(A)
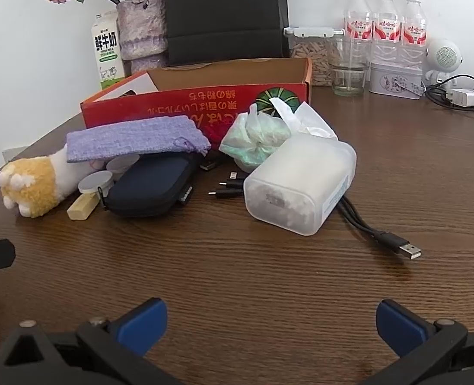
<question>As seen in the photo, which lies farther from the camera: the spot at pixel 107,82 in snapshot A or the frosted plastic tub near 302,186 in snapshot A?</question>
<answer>The spot at pixel 107,82 in snapshot A.</answer>
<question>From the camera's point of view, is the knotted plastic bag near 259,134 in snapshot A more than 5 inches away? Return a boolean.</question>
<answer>True</answer>
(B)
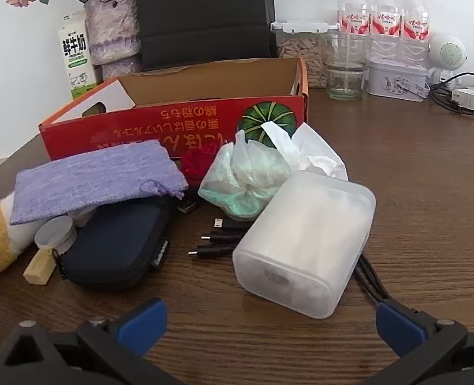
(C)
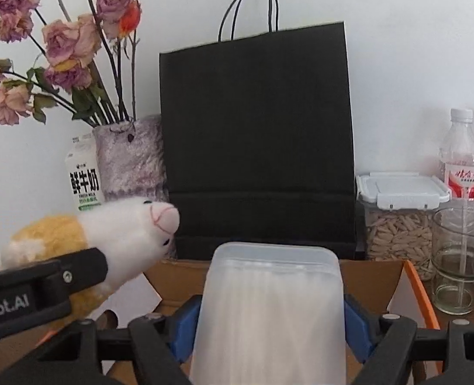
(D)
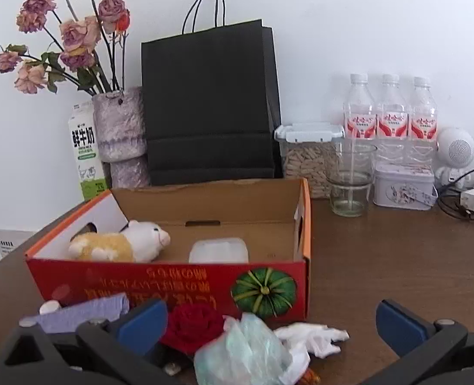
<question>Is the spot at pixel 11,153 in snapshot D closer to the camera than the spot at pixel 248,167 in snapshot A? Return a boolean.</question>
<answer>False</answer>
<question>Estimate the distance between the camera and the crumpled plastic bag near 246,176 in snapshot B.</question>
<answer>8.5 inches.</answer>
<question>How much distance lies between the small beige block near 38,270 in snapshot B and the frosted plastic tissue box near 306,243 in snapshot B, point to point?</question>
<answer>8.1 inches.</answer>
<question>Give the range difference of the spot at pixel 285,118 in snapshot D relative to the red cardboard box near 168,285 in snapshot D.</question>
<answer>14.0 inches.</answer>
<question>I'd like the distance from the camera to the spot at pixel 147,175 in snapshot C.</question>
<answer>18.0 inches.</answer>
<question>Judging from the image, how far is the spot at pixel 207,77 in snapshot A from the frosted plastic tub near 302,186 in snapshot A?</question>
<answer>16.7 inches.</answer>
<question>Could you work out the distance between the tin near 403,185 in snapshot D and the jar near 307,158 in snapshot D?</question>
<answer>6.7 inches.</answer>
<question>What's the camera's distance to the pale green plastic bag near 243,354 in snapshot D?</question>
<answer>7.5 inches.</answer>
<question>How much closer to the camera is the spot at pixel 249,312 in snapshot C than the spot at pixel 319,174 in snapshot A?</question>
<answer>4.7 inches.</answer>
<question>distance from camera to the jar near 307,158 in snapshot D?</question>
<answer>21.4 inches.</answer>
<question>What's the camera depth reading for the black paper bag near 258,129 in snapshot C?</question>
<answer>15.0 inches.</answer>
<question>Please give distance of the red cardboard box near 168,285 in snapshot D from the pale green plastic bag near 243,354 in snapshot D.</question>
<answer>4.7 inches.</answer>
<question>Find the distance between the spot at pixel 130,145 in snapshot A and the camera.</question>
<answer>11.7 inches.</answer>
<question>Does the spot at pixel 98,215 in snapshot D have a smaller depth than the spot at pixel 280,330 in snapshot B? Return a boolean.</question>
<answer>False</answer>
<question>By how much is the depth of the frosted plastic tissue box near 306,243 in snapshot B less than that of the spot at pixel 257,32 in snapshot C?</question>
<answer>10.9 inches.</answer>
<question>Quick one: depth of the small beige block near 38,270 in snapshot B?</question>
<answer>8.5 inches.</answer>
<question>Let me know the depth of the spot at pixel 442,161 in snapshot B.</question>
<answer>12.1 inches.</answer>
